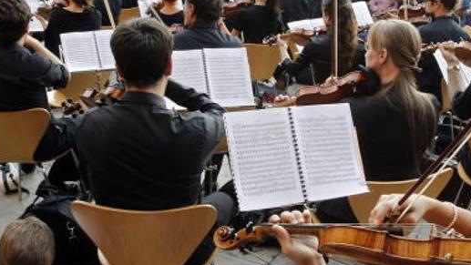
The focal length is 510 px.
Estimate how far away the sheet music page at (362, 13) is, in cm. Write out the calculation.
Edges: (359, 1), (367, 27)
Real size ≈ 32.7 cm
Size in pixels = √((367 − 359)² + (27 − 1)²) = 27 px
Depth = focal length × real size / size in pixels = 510 × 32.7 / 27 = 617.7 cm
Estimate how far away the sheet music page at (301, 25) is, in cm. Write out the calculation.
Edges: (287, 25), (312, 24)
Real size ≈ 27.4 cm
Size in pixels = √((312 − 287)² + (25 − 24)²) = 25 px
Depth = focal length × real size / size in pixels = 510 × 27.4 / 25 = 559.0 cm
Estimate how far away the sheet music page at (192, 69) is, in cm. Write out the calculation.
Edges: (198, 49), (198, 92)
Real size ≈ 27.0 cm
Size in pixels = 92 − 49 = 43 px
Depth = focal length × real size / size in pixels = 510 × 27.0 / 43 = 320.2 cm
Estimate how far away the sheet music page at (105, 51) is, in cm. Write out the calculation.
Edges: (103, 29), (105, 69)
Real size ≈ 33.6 cm
Size in pixels = √((105 − 103)² + (69 − 29)²) = 40 px
Depth = focal length × real size / size in pixels = 510 × 33.6 / 40 = 428.4 cm
